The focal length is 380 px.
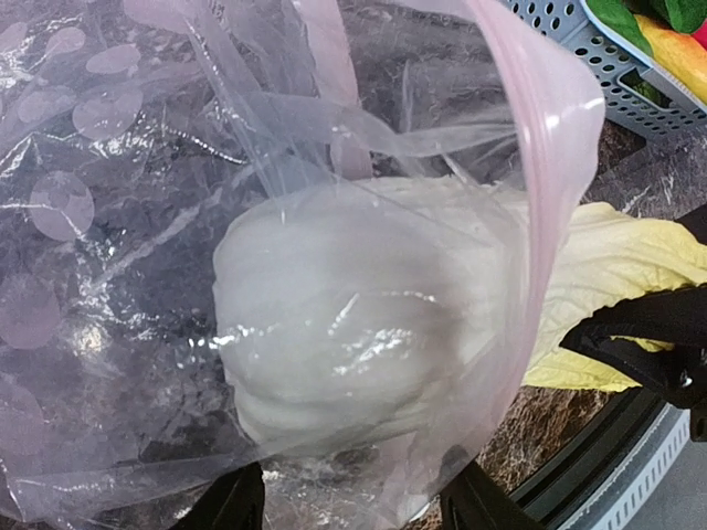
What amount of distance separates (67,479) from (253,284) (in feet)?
0.525

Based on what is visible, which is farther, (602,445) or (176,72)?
(602,445)

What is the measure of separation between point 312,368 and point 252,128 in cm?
13.4

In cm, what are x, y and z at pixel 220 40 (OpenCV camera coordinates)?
(-7.1, -13.0, 18.3)

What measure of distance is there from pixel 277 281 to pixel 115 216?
0.397 feet

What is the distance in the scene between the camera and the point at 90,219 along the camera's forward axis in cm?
15.7

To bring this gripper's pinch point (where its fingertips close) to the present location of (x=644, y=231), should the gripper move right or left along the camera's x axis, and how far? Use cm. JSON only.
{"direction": "right", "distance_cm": 8.5}

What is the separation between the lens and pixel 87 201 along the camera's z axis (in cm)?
15.8

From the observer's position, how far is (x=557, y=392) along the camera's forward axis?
0.197 metres

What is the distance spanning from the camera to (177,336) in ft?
0.503

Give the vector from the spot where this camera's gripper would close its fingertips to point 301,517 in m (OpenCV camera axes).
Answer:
(-0.022, 0.062, 0.056)

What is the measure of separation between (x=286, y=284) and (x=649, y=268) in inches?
4.10

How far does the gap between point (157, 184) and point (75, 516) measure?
0.574ft

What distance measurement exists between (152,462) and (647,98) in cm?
39.7

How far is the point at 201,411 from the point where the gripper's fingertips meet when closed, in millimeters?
88

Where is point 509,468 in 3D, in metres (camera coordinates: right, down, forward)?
(0.095, 0.116, 0.182)

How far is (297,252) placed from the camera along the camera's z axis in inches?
3.53

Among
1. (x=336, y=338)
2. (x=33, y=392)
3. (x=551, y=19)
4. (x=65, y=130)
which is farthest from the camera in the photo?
(x=551, y=19)

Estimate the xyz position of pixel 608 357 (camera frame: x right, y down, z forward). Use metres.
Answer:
(0.097, 0.033, 0.113)

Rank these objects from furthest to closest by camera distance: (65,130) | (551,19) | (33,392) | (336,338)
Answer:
(551,19) > (65,130) > (33,392) > (336,338)

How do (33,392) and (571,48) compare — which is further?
(571,48)

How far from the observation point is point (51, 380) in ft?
0.471

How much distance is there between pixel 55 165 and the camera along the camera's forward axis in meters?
0.158

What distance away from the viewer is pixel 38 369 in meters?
0.142

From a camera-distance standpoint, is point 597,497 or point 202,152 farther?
point 597,497

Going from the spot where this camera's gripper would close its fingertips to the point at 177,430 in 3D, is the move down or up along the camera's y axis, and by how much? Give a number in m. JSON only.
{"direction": "down", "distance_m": 0.020}

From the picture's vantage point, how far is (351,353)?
82mm
